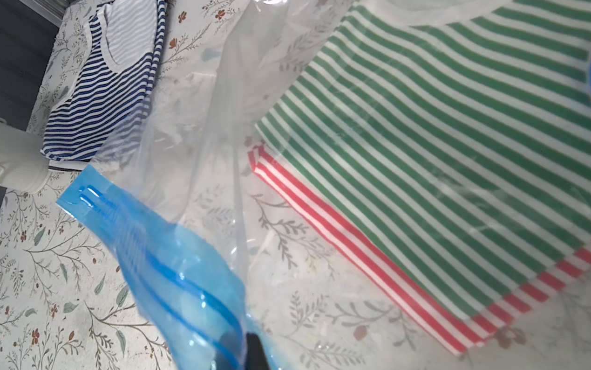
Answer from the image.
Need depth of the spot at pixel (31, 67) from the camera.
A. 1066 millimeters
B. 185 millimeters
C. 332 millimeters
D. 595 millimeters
D
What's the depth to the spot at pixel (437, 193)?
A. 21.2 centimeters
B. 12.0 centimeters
A
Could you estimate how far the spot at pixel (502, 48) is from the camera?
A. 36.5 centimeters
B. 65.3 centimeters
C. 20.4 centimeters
C
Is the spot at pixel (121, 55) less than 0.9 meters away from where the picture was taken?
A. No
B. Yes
B
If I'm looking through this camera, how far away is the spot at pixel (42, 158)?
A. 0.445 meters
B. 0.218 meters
A
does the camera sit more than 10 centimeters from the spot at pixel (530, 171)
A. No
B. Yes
B
